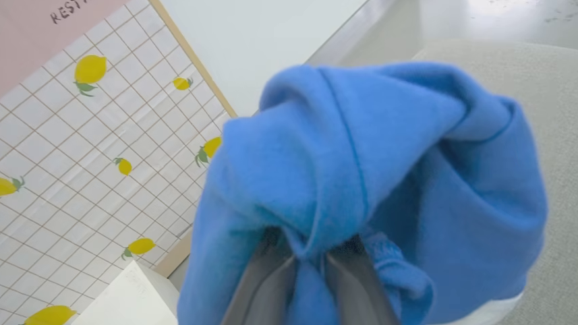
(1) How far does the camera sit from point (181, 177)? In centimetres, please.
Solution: About 89.6 cm
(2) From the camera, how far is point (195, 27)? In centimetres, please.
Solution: About 94.7 cm
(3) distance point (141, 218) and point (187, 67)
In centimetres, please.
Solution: About 40.1 cm
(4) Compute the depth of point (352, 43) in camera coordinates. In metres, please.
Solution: About 1.463 m
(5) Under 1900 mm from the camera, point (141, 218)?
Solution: Yes
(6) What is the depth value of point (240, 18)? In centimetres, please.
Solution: About 103.8 cm
